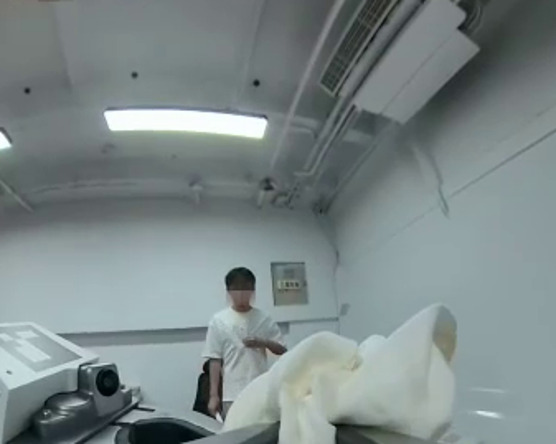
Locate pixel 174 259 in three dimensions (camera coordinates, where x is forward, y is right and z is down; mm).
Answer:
(2847, -1221, 397)

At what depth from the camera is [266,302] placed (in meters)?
2.851

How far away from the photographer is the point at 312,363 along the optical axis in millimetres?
95

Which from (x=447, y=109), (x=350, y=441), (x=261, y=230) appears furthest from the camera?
(x=261, y=230)

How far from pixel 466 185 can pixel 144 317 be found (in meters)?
3.253

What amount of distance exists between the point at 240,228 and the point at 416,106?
231.5 cm

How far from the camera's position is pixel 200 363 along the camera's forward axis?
241.0 centimetres

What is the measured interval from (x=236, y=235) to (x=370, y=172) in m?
1.741

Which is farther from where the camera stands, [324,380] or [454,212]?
[454,212]

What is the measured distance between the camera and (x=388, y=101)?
182.0 centimetres

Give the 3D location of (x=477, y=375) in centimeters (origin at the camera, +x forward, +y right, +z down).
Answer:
(114.1, 136.9, 96.2)

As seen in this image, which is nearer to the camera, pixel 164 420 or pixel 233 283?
pixel 164 420

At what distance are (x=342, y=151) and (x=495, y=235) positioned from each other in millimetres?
1924

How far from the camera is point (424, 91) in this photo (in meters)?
1.694

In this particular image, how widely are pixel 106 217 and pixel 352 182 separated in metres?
3.006

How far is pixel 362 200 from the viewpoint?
2810mm

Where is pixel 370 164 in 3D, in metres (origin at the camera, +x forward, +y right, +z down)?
(2.729, 0.999, -0.675)

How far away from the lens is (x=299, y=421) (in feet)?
0.253

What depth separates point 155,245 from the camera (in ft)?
9.433

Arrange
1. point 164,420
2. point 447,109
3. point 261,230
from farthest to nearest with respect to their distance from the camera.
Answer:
point 261,230, point 447,109, point 164,420

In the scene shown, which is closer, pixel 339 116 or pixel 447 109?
pixel 447 109

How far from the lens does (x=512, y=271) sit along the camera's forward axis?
1.111 metres

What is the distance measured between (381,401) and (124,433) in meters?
0.147
